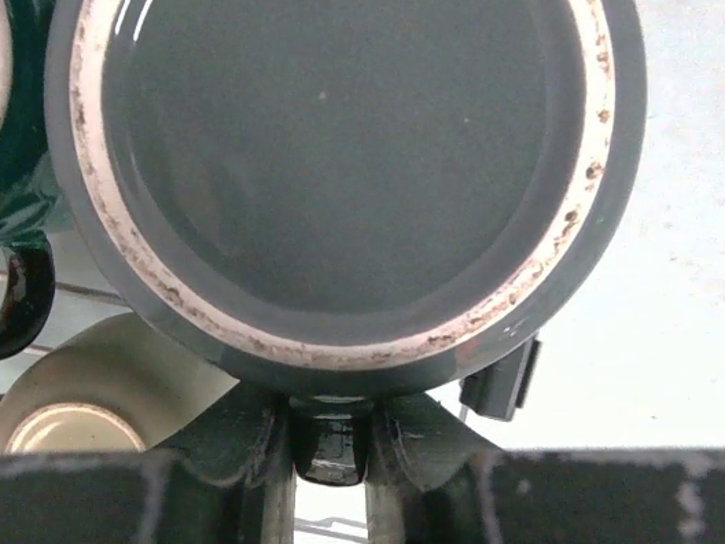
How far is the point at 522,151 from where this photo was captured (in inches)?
3.35

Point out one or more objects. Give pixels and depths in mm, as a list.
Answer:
- dark grey cup [343,151]: 86 mm
- cream cup [89,405]: 146 mm

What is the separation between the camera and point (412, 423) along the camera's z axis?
88mm

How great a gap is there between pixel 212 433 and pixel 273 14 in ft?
0.197

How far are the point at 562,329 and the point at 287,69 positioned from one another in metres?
0.195

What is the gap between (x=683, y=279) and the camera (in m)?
0.245

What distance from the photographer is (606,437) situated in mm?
255

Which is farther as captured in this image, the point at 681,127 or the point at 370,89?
the point at 681,127

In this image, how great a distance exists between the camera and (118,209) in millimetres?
86

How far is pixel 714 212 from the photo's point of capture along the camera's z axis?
0.241m

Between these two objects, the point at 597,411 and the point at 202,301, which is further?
the point at 597,411

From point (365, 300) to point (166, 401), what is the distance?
89 mm

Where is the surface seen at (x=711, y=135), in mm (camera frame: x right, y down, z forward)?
(138, -54, 237)

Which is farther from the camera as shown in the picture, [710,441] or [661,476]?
[710,441]

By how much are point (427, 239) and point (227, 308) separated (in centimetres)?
3.2

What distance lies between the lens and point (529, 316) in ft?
0.288

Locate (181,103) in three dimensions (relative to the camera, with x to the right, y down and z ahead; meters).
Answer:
(-0.027, -0.025, 0.086)

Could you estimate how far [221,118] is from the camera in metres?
0.086
